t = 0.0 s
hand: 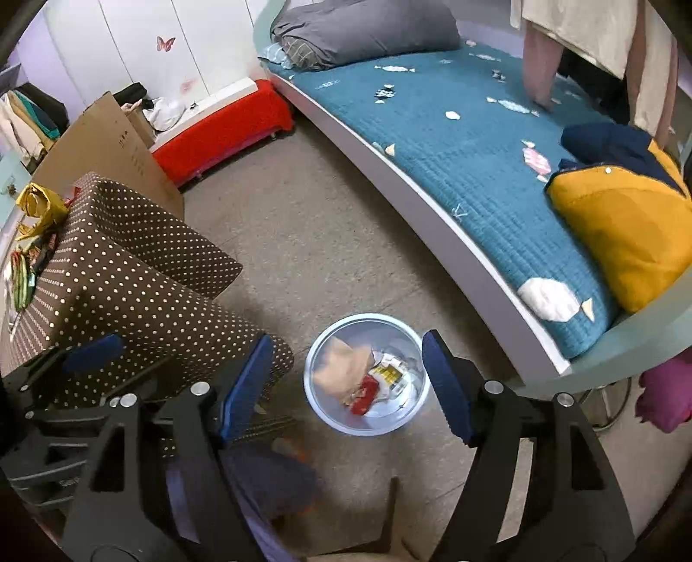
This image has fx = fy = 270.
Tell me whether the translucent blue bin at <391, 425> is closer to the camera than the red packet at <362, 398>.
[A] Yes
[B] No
A
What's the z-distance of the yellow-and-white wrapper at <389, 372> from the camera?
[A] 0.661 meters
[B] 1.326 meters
A
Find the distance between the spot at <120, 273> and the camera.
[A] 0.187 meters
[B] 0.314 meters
A
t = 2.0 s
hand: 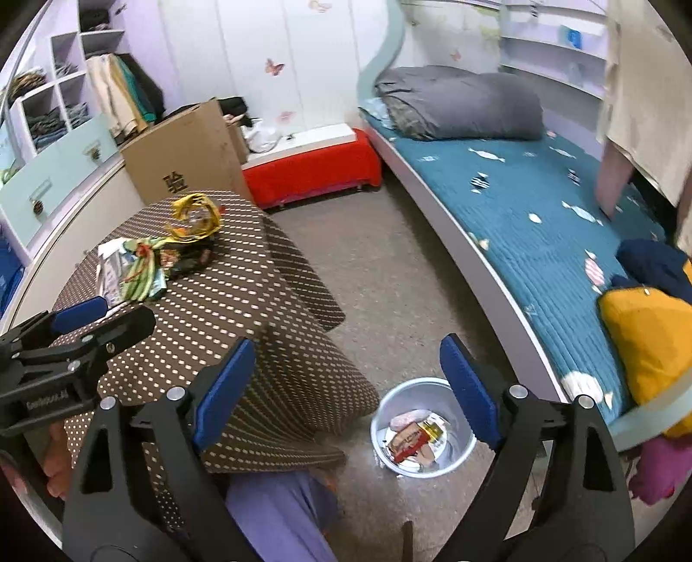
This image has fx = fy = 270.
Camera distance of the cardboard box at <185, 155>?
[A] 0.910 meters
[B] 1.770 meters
A
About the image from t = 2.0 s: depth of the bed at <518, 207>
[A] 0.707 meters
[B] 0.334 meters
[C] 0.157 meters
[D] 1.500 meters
A
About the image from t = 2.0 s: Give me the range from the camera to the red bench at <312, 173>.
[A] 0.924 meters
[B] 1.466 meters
B
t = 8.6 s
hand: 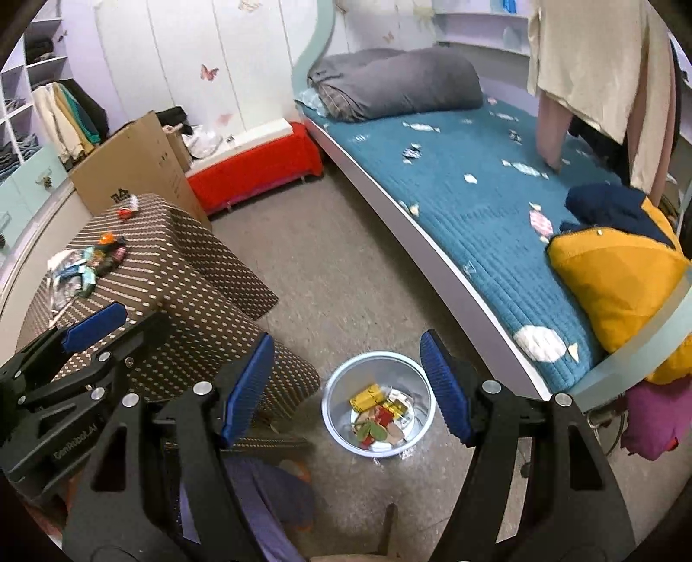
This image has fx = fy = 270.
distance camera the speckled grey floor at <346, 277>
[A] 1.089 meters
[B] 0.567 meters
A
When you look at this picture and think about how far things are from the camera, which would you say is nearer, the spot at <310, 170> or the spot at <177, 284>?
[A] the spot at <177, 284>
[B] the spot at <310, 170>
A
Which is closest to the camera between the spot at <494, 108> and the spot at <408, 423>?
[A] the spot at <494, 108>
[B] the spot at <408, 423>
B
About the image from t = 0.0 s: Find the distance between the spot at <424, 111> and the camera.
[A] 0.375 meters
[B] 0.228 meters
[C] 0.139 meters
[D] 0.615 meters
D
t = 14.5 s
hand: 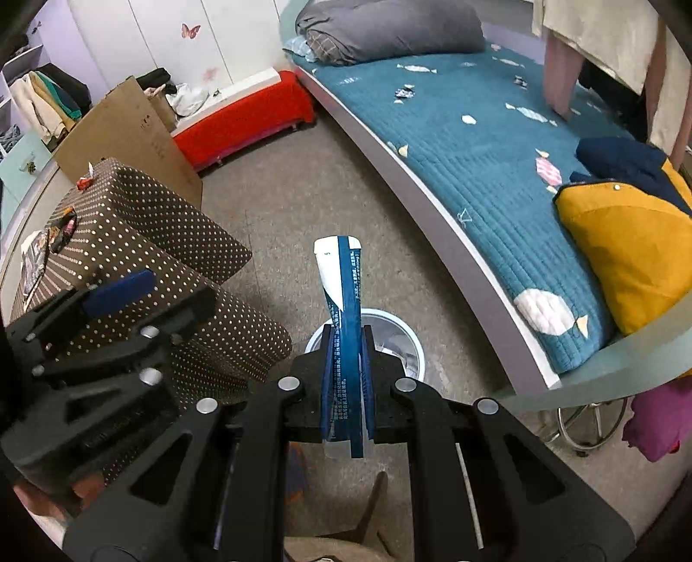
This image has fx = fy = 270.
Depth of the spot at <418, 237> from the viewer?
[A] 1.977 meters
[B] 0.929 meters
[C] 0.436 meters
B
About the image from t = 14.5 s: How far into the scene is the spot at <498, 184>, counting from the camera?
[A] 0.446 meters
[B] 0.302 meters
A
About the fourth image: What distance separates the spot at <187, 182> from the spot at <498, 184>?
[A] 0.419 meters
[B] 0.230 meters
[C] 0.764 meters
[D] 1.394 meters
D
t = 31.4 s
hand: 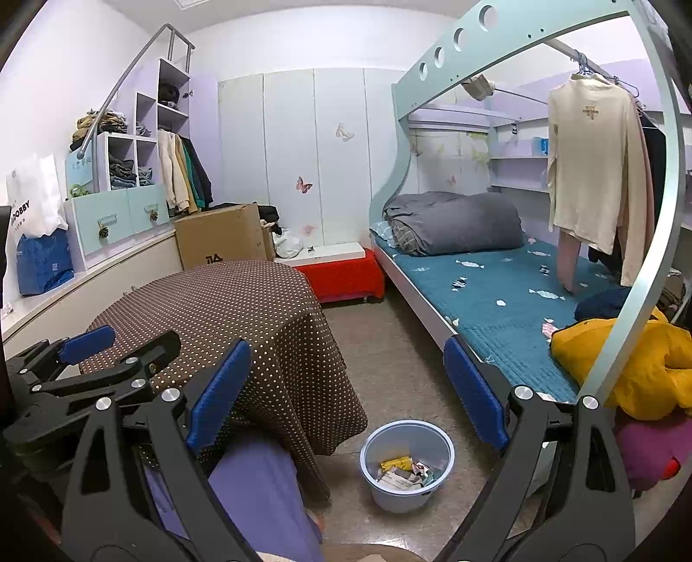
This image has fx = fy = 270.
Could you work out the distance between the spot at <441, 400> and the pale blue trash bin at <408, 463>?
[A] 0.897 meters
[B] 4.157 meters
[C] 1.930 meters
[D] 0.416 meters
D
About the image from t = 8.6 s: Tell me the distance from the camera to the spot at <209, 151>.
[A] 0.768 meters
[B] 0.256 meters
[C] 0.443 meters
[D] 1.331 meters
D
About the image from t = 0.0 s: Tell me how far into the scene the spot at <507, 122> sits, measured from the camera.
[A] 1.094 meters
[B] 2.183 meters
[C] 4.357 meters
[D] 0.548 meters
D
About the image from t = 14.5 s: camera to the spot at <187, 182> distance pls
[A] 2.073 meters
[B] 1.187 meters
B
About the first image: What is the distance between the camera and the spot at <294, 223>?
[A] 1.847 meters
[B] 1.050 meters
B
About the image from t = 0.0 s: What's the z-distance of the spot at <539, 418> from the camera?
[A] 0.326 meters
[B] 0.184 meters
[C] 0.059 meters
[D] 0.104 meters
C
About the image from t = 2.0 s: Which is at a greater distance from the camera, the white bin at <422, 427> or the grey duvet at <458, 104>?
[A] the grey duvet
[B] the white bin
A
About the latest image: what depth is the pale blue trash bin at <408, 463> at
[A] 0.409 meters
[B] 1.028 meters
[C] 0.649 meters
C
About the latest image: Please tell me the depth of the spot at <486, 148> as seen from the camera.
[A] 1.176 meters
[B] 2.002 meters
B
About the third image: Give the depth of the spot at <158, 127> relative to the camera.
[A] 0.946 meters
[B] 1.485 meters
A
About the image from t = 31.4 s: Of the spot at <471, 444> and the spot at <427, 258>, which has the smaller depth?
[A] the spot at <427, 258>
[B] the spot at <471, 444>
B
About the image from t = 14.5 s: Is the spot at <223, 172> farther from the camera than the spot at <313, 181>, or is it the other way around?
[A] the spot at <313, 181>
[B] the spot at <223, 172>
B
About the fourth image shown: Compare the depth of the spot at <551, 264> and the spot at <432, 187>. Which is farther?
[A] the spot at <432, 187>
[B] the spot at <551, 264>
A
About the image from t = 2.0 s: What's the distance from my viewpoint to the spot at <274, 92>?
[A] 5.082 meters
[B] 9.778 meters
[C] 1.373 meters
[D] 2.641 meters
C
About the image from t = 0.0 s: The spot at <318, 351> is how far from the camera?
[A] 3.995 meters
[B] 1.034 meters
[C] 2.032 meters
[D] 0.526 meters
D
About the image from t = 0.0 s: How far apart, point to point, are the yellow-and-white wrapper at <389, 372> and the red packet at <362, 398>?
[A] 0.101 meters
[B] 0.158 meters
A
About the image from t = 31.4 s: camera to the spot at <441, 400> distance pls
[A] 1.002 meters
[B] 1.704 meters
A
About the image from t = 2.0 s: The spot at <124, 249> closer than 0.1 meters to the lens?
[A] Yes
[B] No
B
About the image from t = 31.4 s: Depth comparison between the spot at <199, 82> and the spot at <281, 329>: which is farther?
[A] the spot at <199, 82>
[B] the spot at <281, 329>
A
